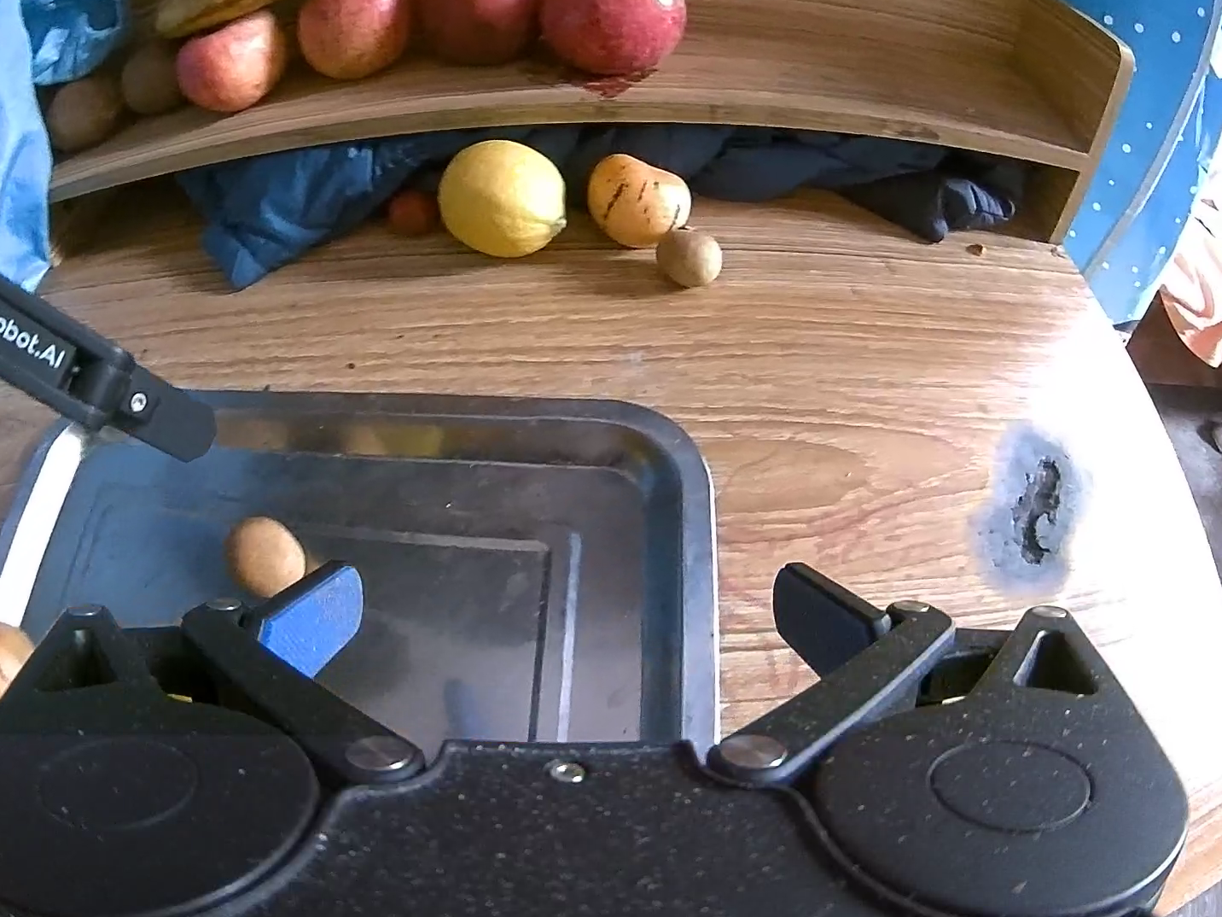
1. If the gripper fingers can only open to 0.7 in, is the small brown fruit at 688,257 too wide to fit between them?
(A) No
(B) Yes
B
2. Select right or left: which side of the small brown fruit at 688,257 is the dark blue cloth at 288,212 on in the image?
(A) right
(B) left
B
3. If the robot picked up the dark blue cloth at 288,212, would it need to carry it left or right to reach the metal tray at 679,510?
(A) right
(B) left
A
